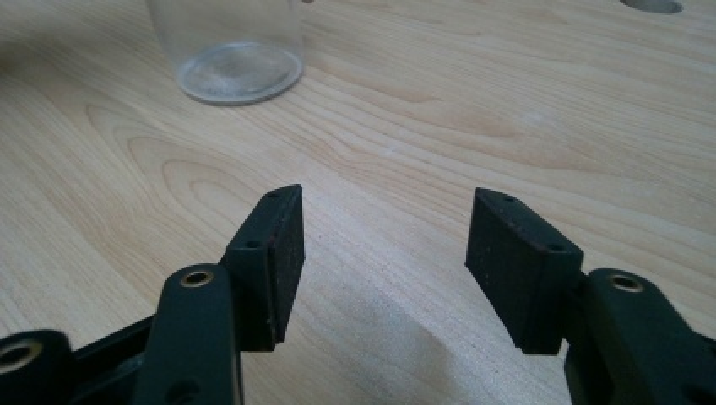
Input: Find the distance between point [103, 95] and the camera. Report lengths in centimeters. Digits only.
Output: 21.2
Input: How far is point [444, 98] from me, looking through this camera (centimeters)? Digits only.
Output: 21.3
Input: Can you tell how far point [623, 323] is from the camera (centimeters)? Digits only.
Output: 5.6
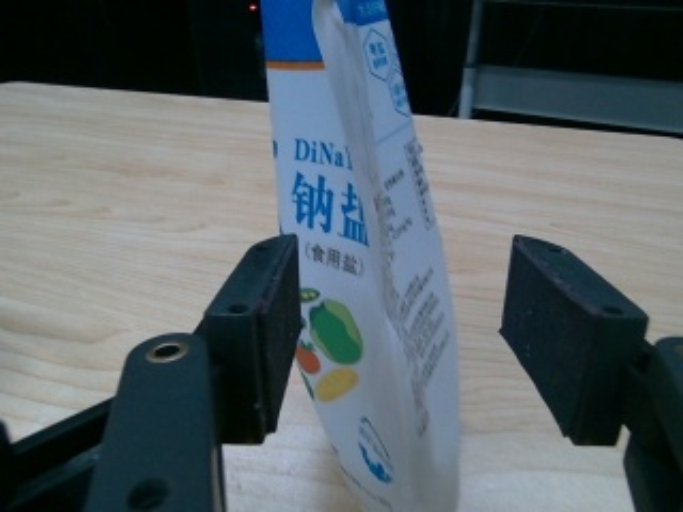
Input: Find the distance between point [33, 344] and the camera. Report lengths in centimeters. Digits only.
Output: 23.4
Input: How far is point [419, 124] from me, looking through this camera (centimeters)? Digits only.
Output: 43.2
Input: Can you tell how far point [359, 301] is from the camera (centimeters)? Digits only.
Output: 10.0
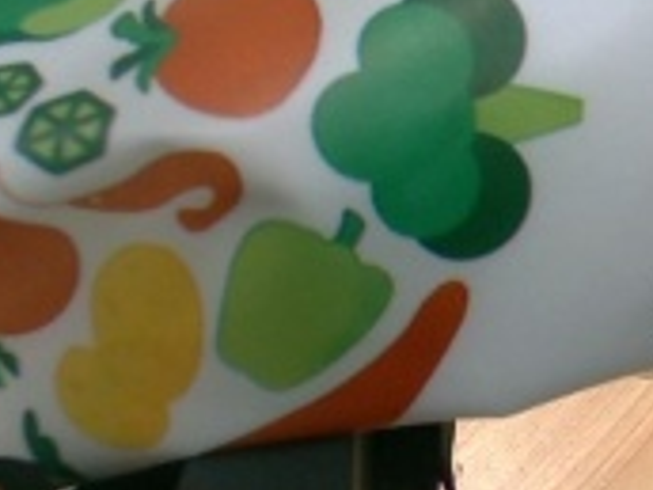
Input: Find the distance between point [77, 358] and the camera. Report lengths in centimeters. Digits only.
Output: 6.4
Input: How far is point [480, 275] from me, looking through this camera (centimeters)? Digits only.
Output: 6.0
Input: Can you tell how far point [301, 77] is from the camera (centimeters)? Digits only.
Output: 5.5
